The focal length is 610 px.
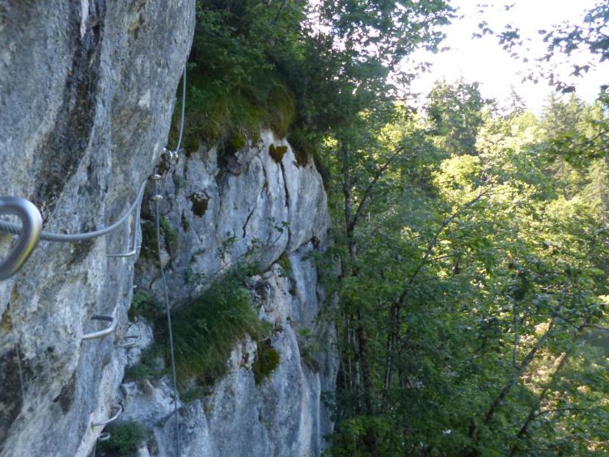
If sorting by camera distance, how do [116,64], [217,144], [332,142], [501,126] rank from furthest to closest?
[501,126], [332,142], [217,144], [116,64]

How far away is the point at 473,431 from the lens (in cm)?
892

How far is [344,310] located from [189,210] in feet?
13.4

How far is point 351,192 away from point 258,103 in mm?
2788

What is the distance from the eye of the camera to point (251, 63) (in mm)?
7743

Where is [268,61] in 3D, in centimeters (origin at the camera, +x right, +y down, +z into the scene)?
(-52, -243, 880)

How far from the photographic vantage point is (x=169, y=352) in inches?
236

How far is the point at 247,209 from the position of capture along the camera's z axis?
25.5 ft

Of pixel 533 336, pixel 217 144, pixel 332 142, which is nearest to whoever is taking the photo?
pixel 217 144

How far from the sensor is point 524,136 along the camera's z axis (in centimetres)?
1616

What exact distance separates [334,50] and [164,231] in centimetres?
419

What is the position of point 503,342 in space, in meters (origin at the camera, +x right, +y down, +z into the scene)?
(2.80, 1.60, 8.82)

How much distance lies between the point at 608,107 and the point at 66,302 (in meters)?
5.79

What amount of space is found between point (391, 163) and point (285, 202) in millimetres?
2329

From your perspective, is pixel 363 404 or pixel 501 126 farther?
pixel 501 126

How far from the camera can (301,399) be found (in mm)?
7805

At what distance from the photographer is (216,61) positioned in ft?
24.2

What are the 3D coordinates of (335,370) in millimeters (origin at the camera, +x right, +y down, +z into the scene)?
(512, 2386, 10412)

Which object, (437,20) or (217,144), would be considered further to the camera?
(437,20)

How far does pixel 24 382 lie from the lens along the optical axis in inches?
97.1

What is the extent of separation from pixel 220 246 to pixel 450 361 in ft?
13.1

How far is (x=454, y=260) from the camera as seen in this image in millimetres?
9680

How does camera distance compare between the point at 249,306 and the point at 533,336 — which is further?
the point at 533,336
